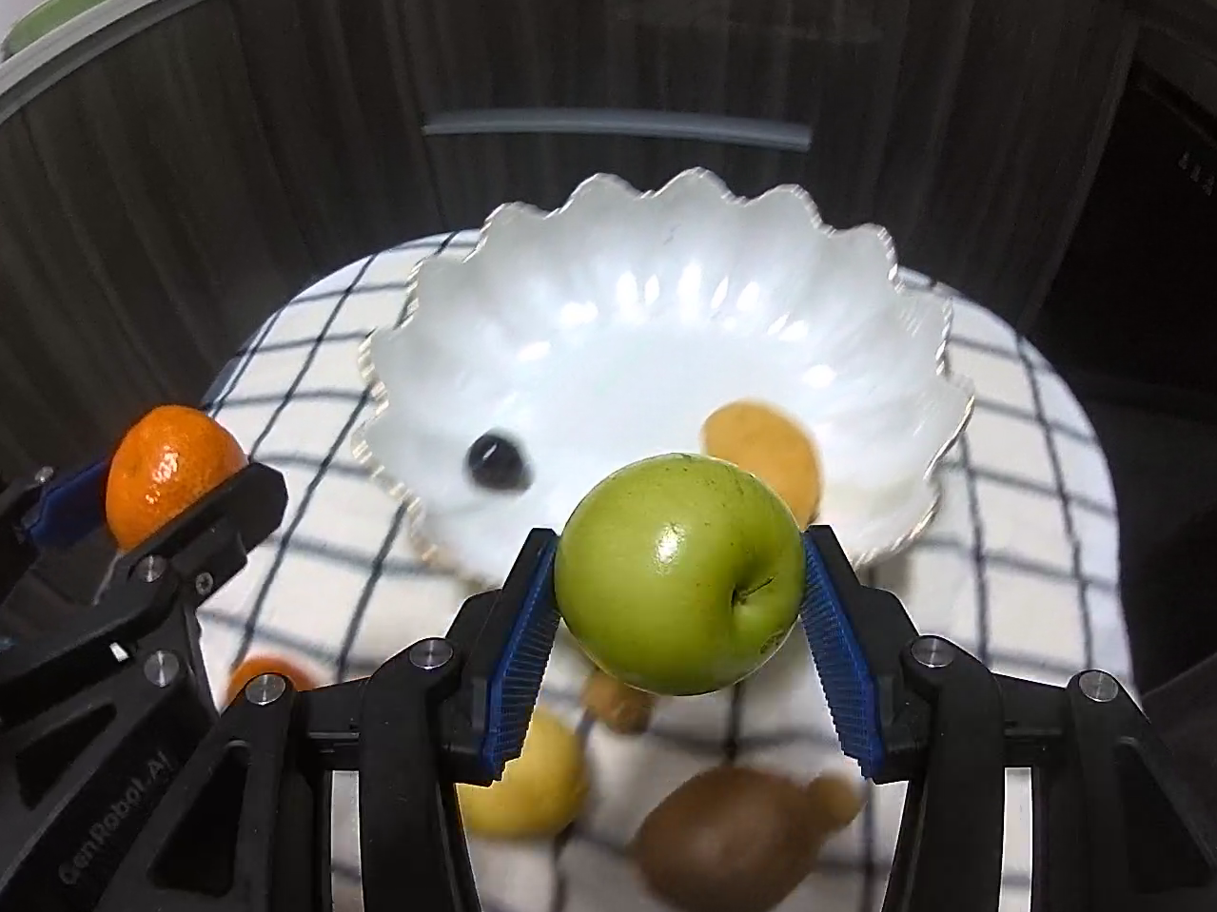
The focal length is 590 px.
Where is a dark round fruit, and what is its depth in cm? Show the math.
Pixel: (496, 463)
Edges: (498, 433), (498, 494)
Span in the image = 494 - 433 = 61 px
Actual span ≈ 2.9 cm
Depth = focal length × actual span / span in the image = 590 × 2.9 / 61 = 28.0 cm
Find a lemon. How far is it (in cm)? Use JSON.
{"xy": [523, 779], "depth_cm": 15.0}
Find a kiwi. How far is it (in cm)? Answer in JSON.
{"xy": [732, 841], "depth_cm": 13.9}
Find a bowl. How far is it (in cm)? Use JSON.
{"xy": [652, 303], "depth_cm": 36.5}
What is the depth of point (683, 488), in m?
0.10
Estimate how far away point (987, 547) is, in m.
0.26
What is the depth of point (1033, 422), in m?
0.31
